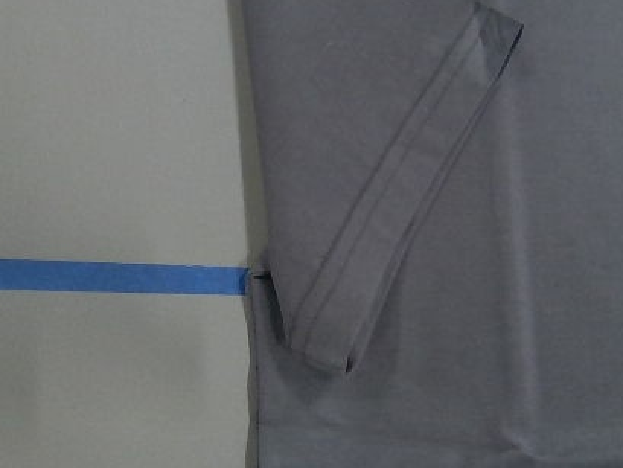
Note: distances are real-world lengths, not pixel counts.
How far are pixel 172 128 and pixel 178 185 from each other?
21mm

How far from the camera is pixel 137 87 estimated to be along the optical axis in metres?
0.26

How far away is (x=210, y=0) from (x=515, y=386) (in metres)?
0.19

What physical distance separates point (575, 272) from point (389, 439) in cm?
10.7

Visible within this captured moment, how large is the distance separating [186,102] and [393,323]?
113 millimetres

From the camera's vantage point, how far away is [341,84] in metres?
0.28

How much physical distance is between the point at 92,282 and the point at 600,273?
0.20 meters

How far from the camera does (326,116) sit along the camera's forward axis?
27.7 cm

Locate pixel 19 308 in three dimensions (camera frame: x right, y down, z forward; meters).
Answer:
(-0.096, 0.025, 0.237)

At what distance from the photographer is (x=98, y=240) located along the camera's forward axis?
0.810 feet

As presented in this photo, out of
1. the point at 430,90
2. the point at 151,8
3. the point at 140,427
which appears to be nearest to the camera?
the point at 140,427

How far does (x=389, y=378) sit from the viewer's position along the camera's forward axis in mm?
264

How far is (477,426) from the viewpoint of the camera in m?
0.27

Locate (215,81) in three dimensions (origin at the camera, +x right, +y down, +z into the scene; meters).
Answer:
(-0.036, -0.057, 0.268)

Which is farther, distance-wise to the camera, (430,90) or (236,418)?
(430,90)

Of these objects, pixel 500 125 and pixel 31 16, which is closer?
pixel 31 16

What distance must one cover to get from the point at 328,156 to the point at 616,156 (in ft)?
0.44

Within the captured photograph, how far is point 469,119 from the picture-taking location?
293mm

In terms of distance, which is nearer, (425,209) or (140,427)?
(140,427)

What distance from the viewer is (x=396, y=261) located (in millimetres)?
274

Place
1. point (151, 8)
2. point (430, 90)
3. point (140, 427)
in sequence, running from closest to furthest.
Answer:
point (140, 427)
point (151, 8)
point (430, 90)

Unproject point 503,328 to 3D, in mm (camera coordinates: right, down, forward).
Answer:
(77, 38, 281)

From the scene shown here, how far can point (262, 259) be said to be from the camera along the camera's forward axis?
261 millimetres
